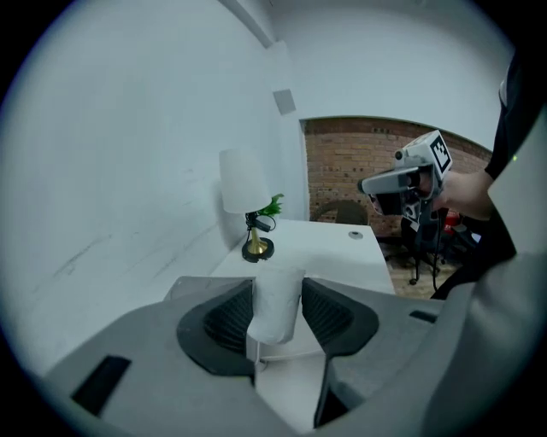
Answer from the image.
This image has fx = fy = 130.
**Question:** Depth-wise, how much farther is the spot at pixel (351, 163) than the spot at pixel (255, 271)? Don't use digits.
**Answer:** Thirty inches.

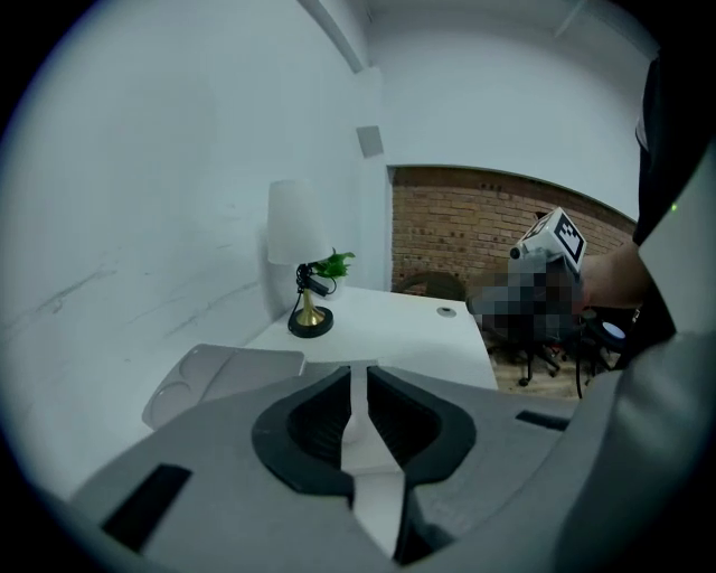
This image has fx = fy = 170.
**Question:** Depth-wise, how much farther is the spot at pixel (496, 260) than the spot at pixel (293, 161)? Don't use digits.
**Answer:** Twenty-nine inches.

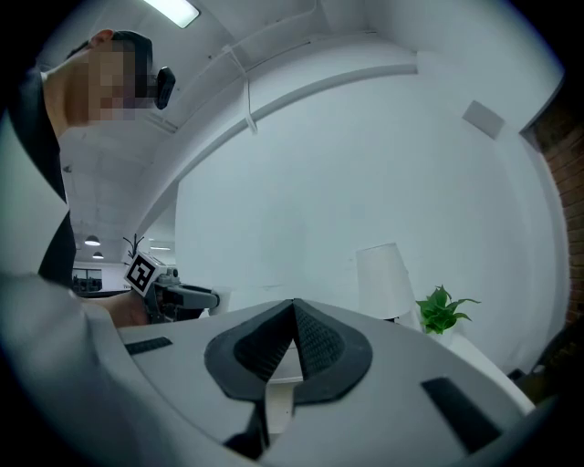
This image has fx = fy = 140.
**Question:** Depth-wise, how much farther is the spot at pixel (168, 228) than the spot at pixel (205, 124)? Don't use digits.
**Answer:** Seventy-six inches.

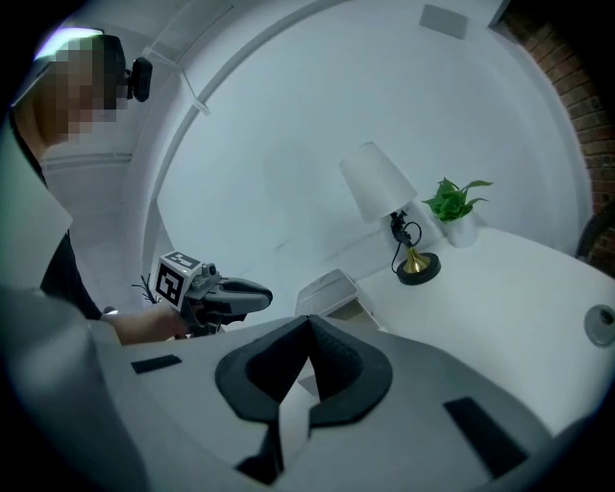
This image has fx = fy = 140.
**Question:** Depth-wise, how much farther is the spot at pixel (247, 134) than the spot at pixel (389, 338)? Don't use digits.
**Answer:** Nineteen inches.

